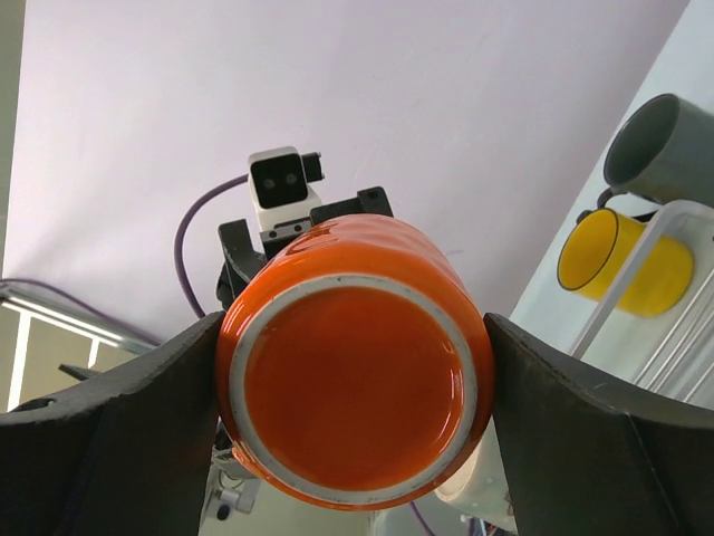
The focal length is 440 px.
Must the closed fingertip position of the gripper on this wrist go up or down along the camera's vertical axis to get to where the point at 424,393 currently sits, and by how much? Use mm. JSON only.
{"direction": "down", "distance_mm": 18}

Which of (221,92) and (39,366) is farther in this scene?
(39,366)

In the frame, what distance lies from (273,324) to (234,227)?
0.226 metres

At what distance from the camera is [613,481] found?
0.228 feet

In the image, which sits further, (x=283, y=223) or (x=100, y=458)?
(x=283, y=223)

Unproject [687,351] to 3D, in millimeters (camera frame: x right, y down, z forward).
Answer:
(277, 69, 367)

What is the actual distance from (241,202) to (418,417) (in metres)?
0.712

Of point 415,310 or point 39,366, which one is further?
point 39,366

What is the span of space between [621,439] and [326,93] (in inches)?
28.35

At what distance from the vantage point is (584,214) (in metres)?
0.463

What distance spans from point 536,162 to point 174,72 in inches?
24.17

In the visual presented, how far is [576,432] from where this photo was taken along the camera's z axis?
0.266ft

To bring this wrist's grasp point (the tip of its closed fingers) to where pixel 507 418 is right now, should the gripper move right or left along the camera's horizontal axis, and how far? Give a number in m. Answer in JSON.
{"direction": "right", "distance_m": 0.041}

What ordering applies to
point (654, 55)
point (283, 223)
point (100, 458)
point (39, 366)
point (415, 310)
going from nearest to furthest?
point (100, 458) → point (415, 310) → point (283, 223) → point (654, 55) → point (39, 366)

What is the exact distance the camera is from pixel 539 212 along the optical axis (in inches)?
29.32

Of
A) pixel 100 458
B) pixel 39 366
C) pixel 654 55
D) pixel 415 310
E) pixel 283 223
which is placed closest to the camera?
pixel 100 458

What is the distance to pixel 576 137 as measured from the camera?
698 mm

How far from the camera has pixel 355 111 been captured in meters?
0.713

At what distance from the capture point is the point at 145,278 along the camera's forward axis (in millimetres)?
849

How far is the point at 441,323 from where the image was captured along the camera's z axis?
117 mm

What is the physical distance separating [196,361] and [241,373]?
0.015m

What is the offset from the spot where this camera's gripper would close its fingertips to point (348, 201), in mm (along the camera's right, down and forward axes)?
(-9, -72, 204)

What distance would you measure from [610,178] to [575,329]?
0.199m

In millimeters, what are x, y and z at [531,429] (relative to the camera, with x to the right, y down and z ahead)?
(40, 38, 103)

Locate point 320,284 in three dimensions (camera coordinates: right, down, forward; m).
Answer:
(-0.011, 0.004, 0.116)

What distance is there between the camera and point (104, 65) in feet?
2.353

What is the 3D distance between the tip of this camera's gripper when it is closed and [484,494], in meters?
0.197
